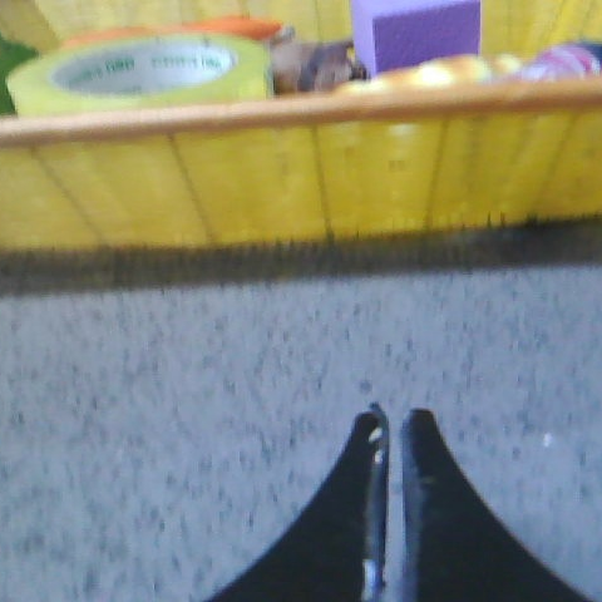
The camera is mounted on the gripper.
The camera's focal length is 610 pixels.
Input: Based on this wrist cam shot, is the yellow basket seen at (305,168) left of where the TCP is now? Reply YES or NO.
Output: YES
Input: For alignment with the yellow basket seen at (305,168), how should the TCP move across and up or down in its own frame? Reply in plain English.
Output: Move the gripper 2.7 centimeters left and 3.6 centimeters up.
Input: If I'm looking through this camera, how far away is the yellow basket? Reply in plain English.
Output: Looks like 20.8 centimeters.
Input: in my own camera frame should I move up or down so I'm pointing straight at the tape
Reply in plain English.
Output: Direction: up.
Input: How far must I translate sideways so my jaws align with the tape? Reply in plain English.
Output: Around 10.9 centimeters left.
